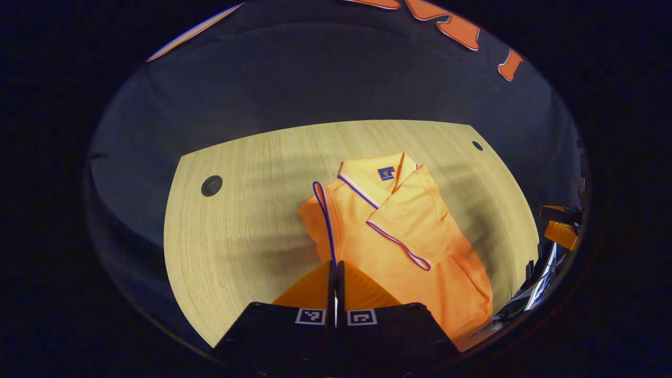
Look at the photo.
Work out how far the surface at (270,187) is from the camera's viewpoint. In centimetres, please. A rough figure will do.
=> About 29 cm from the camera.
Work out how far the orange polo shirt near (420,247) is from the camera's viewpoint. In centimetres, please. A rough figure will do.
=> About 24 cm from the camera.
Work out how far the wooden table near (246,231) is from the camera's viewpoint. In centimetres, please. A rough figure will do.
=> About 24 cm from the camera.
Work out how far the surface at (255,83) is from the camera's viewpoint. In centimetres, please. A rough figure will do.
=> About 22 cm from the camera.
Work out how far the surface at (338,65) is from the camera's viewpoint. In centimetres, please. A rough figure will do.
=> About 23 cm from the camera.
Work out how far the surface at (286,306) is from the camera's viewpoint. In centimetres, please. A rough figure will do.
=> About 7 cm from the camera.
